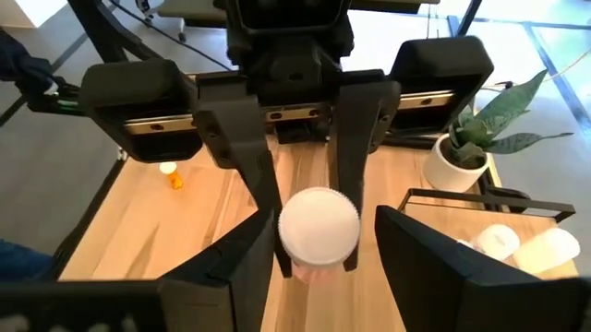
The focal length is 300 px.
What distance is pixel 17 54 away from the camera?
1.943 ft

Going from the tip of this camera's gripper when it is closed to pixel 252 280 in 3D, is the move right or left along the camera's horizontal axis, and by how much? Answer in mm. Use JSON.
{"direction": "left", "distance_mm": 23}

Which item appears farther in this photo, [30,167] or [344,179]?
[30,167]

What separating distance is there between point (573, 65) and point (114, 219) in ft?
9.800

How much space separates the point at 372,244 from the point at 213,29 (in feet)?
7.729

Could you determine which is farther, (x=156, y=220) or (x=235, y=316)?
(x=156, y=220)

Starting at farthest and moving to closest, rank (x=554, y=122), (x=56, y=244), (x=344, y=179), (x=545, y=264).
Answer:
(x=554, y=122) > (x=56, y=244) > (x=545, y=264) > (x=344, y=179)

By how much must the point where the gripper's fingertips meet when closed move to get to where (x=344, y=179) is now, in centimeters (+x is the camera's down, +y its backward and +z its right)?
(-1.3, -2.4, 0.9)

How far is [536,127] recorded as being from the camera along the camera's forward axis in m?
1.832

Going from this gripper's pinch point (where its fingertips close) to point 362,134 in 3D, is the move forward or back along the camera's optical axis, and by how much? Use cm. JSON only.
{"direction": "forward", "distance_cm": 2.6}

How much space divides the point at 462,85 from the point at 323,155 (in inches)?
18.77

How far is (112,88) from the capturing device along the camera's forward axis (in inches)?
4.74

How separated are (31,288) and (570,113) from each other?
2.593m

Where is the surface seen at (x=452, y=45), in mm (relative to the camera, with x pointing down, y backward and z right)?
(-60, -148, 76)

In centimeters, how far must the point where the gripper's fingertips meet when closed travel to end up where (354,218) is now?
0.9

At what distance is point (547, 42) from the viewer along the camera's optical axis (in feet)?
7.700

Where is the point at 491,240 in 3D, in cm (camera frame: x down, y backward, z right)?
(7.8, -31.4, 20.1)

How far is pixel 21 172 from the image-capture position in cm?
154.6

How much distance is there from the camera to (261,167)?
0.141 m

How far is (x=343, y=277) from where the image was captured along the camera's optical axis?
0.485m

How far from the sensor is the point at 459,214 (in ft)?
1.282

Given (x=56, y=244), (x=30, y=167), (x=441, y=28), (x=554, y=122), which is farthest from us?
(x=441, y=28)

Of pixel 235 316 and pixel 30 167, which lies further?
pixel 30 167

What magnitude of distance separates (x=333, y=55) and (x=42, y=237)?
1.730 metres

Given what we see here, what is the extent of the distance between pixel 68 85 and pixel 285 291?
697 mm

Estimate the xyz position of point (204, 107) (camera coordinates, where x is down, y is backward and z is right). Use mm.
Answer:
(-27, -135, -44)

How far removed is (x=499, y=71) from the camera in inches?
84.02
